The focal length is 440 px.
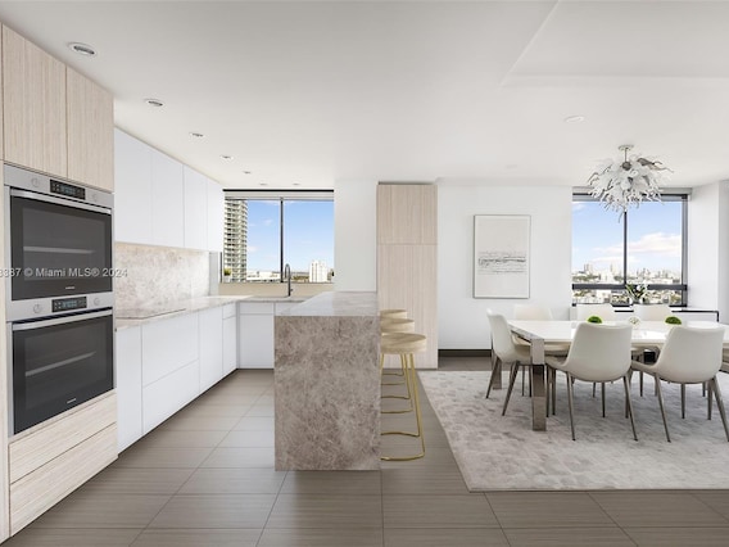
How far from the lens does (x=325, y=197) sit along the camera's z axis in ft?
21.7

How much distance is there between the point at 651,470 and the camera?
9.34 feet

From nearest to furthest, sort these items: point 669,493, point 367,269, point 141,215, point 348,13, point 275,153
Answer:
1. point 348,13
2. point 669,493
3. point 141,215
4. point 275,153
5. point 367,269

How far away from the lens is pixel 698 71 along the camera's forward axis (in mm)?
2694

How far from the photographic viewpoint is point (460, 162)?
4.97 m

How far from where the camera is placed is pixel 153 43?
7.67 ft

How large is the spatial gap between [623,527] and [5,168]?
351 cm

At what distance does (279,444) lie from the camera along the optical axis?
2850 mm

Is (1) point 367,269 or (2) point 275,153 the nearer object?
(2) point 275,153

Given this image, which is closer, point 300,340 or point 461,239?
point 300,340

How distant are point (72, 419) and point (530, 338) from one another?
329cm

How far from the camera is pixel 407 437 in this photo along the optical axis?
3.44 metres

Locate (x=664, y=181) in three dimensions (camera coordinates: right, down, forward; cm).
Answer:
(413, -126, 604)

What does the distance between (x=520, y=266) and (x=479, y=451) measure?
394 cm

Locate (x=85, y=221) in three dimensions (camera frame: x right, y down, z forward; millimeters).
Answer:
(-1681, -314, 2719)

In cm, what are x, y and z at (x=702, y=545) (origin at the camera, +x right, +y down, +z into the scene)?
(161, 129, 208)

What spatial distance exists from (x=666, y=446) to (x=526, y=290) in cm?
345

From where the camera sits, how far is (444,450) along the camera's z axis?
10.5 ft

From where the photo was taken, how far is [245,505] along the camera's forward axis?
2.46 meters

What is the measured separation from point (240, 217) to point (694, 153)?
5715 millimetres

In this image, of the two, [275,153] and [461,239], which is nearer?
[275,153]

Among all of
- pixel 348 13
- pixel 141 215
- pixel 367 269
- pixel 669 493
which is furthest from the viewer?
pixel 367 269

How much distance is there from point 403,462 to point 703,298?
5.84 m
